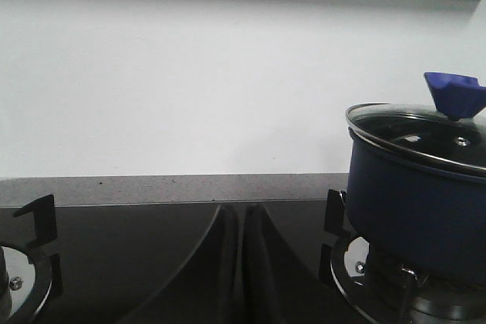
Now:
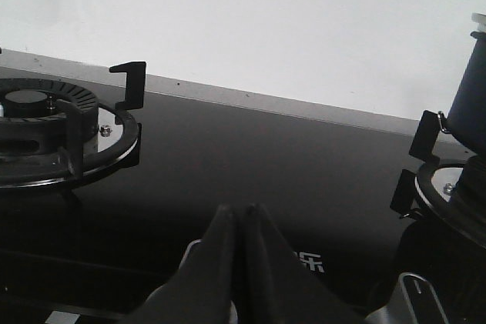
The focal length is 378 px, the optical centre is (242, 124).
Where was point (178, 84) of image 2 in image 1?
[100, 183]
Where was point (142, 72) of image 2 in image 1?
[49, 205]
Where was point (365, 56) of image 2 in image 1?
[278, 124]
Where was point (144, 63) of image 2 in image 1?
[51, 196]
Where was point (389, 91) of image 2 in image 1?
[306, 152]
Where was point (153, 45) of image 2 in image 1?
[68, 148]
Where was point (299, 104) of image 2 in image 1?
[225, 179]
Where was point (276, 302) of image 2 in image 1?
on the gripper
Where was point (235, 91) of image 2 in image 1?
[161, 178]
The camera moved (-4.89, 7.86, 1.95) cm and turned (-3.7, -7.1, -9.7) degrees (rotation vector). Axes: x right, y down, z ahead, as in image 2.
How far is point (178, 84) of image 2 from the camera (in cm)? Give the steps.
Match in image 1: (100, 183)
Lens distortion: small
Without the rotation = (100, 183) rotated by (3.7, 7.1, 9.7) degrees = (146, 137)
Shift in y = 137 - 84 = 53 px
Pixels from centre = 137 - 124 = 13 px
Depth = (focal length · move down - pixels from centre · move ahead) / shift = (378 · 7.86 - 13 · 1.95) / 53 = (2971.08 - 25.35) / 53 = 2945.73 / 53 = 55.6 cm
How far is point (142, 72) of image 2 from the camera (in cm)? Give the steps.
Match in image 1: (49, 205)
Lens distortion: small
Without the rotation = (49, 205) rotated by (3.7, 7.1, 9.7) degrees = (98, 149)
Shift in y = 149 - 72 = 77 px
Pixels from centre = 149 - 124 = 25 px
Depth = (focal length · move down - pixels from centre · move ahead) / shift = (378 · 7.86 - 25 · 1.95) / 77 = (2971.08 - 48.75) / 77 = 2922.33 / 77 = 38.0 cm
